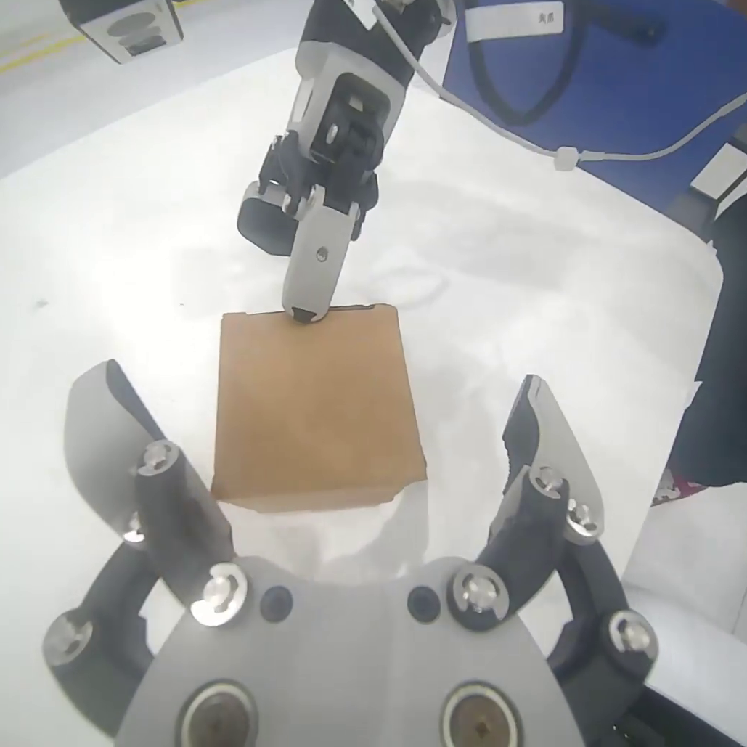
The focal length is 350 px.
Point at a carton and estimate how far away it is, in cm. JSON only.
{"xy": [313, 401], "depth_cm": 14.2}
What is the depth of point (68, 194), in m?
0.305
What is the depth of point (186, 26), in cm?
197.0
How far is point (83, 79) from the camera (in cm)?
165.2
